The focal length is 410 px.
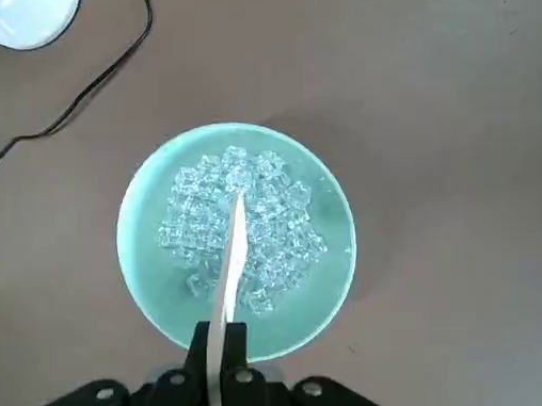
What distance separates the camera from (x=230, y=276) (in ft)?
0.57

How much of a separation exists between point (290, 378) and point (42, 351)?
0.29 metres

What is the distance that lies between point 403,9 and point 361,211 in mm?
197

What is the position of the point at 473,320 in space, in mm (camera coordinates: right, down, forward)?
(200, 117, 423)

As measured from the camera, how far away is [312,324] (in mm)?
340

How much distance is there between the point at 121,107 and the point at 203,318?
23.7 centimetres

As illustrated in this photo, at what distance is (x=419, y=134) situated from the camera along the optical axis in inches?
15.97

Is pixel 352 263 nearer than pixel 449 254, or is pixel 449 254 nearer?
pixel 352 263

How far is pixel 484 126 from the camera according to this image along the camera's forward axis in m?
0.40

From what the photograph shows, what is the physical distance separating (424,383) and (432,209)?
18.1 centimetres

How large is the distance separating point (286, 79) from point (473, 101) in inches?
7.00

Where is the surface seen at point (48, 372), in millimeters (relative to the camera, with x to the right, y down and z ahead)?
(-266, 204, 480)

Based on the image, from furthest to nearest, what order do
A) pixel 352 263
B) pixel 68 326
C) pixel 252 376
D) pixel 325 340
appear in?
pixel 68 326 → pixel 325 340 → pixel 352 263 → pixel 252 376

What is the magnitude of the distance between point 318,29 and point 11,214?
1.306 feet

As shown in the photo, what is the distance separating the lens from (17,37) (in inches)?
16.32

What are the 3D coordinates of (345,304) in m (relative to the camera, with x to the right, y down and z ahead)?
(0.076, 0.104, 0.432)

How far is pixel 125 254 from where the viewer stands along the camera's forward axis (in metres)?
0.35

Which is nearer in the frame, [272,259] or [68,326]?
[272,259]

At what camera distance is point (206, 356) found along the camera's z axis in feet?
0.40

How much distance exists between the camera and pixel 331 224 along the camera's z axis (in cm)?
35.5

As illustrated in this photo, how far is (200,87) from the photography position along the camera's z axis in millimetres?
421

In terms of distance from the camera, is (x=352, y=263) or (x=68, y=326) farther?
(x=68, y=326)

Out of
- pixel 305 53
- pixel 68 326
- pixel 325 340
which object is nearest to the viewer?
pixel 305 53
